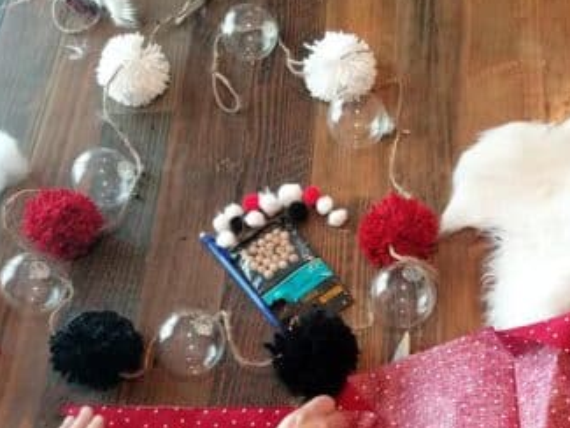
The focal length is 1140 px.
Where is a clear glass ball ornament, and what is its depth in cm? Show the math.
Position in the image: (106, 181)
Edges: (92, 148), (121, 220)
Apparent span = sqrt((121 - 92)^2 + (220 - 148)^2) = 78 px
True span ≈ 7.2 cm
Distance = focal length * true span / apparent span = 1140 * 7.2 / 78 = 105.2 cm
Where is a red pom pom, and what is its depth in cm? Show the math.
Position in the image: (62, 223)
Edges: (23, 213), (100, 232)
Apparent span = sqrt((100 - 23)^2 + (232 - 213)^2) = 79 px
True span ≈ 7.0 cm
Distance = focal length * true span / apparent span = 1140 * 7.0 / 79 = 101.0 cm
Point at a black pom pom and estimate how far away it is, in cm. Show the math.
Position in the image: (97, 349)
Edges: (49, 353), (142, 344)
Apparent span = sqrt((142 - 49)^2 + (353 - 344)^2) = 93 px
True span ≈ 7.7 cm
Distance = focal length * true span / apparent span = 1140 * 7.7 / 93 = 94.4 cm
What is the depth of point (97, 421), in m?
0.924
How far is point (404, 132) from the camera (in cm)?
105.3
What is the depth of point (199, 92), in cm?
109.2
